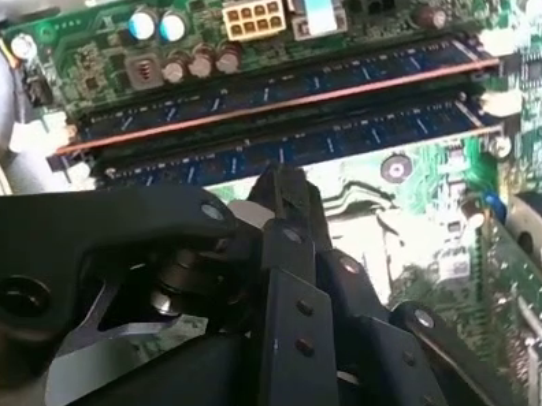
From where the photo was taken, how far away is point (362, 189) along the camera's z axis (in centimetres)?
21.2

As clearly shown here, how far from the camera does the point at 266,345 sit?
77 millimetres

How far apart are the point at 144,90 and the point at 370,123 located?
79 mm

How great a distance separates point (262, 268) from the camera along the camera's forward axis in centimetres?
9.9

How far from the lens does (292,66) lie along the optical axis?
0.185m

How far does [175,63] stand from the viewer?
175mm

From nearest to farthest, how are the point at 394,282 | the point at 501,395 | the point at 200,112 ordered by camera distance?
the point at 501,395 → the point at 200,112 → the point at 394,282

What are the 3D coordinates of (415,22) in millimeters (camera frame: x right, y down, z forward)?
(47, -59, 178)

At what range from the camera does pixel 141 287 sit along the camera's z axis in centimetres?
10.6

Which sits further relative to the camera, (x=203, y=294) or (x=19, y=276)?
(x=203, y=294)

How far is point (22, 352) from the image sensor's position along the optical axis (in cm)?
6.5

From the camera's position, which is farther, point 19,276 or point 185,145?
point 185,145

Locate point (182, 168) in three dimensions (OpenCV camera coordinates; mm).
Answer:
(-30, -12, 185)

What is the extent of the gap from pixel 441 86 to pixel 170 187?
0.115 metres

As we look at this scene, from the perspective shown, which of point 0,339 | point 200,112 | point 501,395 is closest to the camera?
point 0,339

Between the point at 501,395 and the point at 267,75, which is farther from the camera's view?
the point at 267,75

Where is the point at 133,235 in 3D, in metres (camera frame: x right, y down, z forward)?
(-0.023, 0.006, 0.091)

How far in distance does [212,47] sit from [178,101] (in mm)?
21

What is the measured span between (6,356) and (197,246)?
0.152 ft

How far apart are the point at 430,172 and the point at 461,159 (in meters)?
0.013

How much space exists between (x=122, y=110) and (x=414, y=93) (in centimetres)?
10.0

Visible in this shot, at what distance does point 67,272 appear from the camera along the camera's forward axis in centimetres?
7.5

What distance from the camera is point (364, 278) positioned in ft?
0.390
